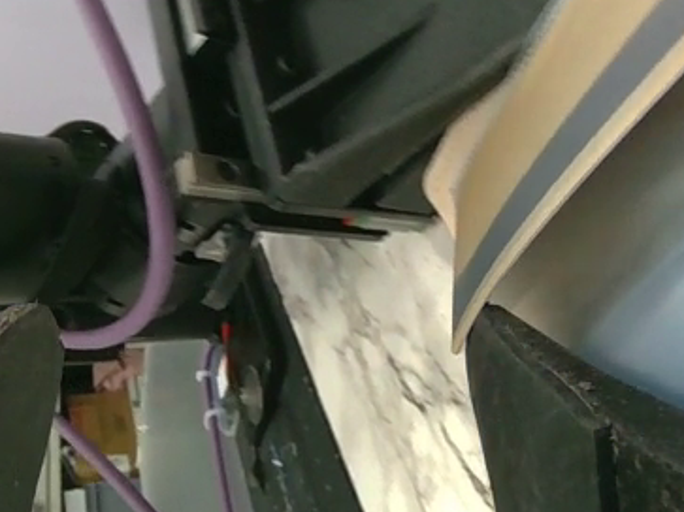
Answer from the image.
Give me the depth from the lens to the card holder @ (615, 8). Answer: 13.4 cm
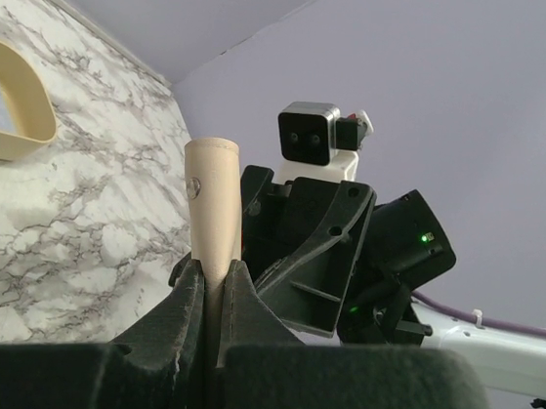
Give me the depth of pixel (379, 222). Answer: 35.3 cm
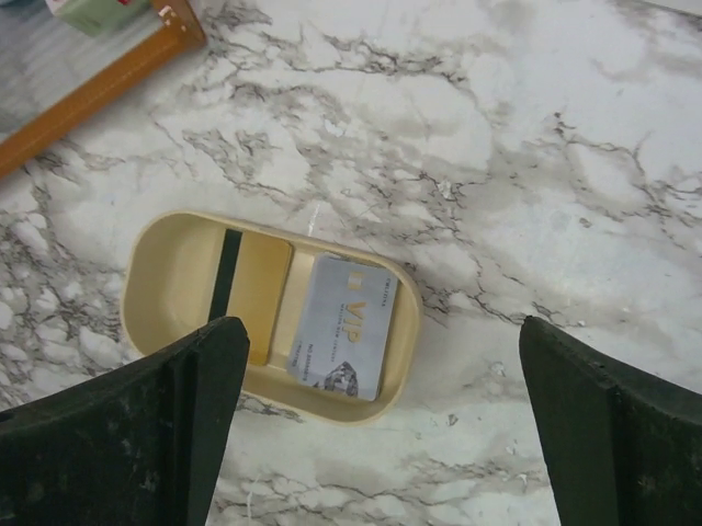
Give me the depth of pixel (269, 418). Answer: 33.9 cm
